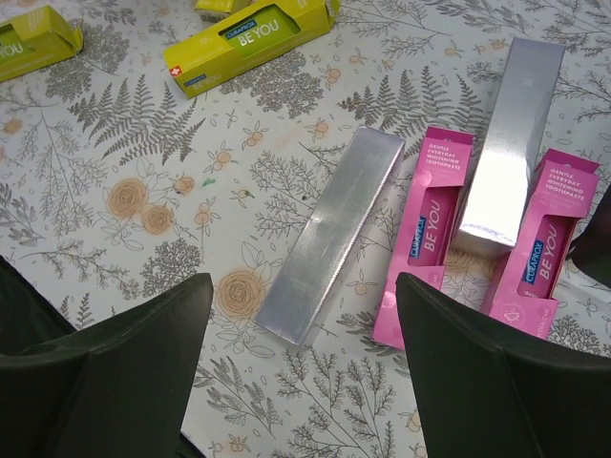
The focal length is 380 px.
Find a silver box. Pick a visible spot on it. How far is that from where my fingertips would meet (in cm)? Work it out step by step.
Where the fingertips would meet: at (302, 281), depth ≈ 14.9 cm
Silver box: at (302, 285), depth ≈ 25.5 cm
Ahead = object depth - fingertip depth = 25.5 - 14.9 = 10.6 cm
Right of the fingertips ≈ -0.1 cm
Down from the fingertips ≈ 1.7 cm
Straight-line distance = √(ahead² + right² + down²) = √(10.6² + (-0.1)² + 1.7²) = 10.7 cm
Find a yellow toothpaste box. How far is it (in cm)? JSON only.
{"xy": [36, 38], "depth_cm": 38.6}
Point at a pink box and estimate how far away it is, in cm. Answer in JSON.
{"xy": [430, 215], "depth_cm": 27.5}
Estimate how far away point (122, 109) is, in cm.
38.1
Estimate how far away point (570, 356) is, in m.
0.067
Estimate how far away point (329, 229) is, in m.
0.264
